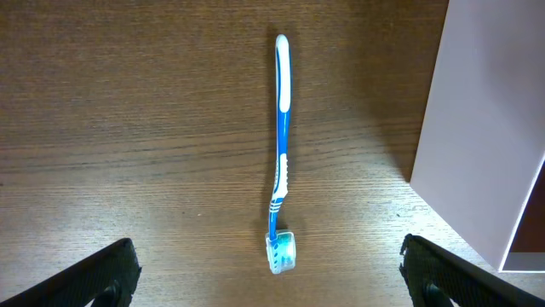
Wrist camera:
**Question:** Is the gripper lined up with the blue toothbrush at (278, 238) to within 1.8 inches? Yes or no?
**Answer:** No.

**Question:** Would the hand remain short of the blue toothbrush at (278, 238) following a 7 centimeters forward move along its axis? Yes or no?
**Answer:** Yes.

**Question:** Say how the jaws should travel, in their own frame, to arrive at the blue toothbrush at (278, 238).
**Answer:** 0.2 inches to the right, 3.7 inches down and 4.2 inches forward.

